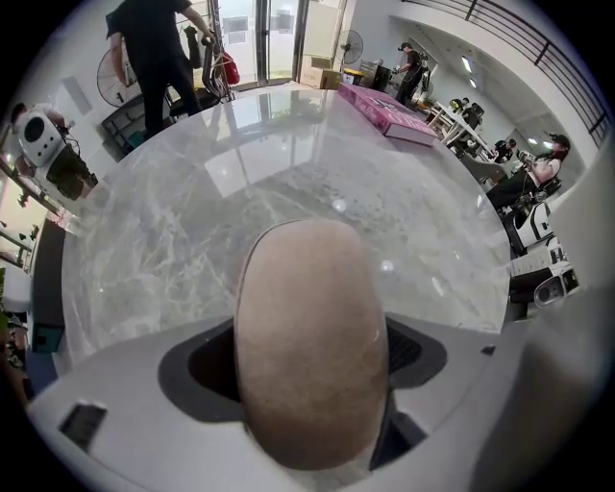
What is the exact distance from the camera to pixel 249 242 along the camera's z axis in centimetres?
12.0

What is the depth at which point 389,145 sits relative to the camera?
20.2 cm

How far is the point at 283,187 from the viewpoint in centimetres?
14.4

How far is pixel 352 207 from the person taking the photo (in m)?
0.145

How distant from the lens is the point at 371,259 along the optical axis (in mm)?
127

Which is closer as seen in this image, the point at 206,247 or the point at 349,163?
the point at 206,247

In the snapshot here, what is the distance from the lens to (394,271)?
12.6 cm

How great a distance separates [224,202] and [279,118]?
7.18 inches

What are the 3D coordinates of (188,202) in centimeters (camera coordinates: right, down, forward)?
(-12.8, -4.7, 12.7)

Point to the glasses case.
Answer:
(309, 289)

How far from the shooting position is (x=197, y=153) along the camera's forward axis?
153 millimetres

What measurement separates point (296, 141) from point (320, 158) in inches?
1.78

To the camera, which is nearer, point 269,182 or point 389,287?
point 389,287

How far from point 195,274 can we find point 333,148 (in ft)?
0.717

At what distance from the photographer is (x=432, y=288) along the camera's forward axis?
12.4 centimetres

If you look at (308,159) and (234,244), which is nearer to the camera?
(234,244)

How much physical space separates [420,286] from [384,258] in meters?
0.051

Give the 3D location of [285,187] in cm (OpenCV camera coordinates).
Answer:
(-2.2, -6.0, 14.4)
